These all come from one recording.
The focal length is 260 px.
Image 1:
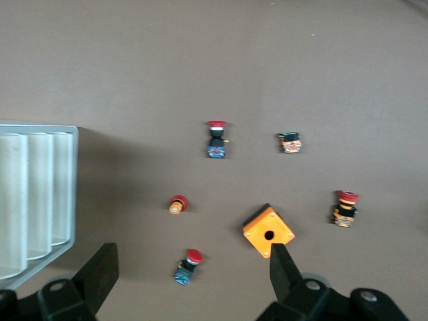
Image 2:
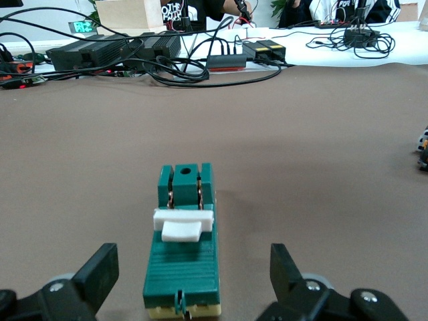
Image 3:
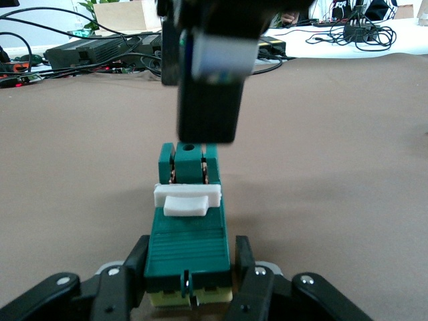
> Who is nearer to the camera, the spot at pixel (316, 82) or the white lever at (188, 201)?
white lever at (188, 201)
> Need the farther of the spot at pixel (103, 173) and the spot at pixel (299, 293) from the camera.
spot at pixel (103, 173)
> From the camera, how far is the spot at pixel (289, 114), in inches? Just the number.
13.3
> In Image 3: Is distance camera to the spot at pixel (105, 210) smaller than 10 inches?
yes
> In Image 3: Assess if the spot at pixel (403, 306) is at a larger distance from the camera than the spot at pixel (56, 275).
yes
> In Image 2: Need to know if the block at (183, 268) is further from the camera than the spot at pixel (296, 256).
no
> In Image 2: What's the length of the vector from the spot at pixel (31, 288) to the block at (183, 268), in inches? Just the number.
4.5
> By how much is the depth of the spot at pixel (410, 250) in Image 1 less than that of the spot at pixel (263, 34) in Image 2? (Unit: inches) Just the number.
13.5
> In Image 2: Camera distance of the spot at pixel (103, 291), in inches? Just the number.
5.1
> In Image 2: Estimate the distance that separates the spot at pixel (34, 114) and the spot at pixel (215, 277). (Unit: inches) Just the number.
17.7
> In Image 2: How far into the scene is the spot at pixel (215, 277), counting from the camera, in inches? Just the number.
5.9
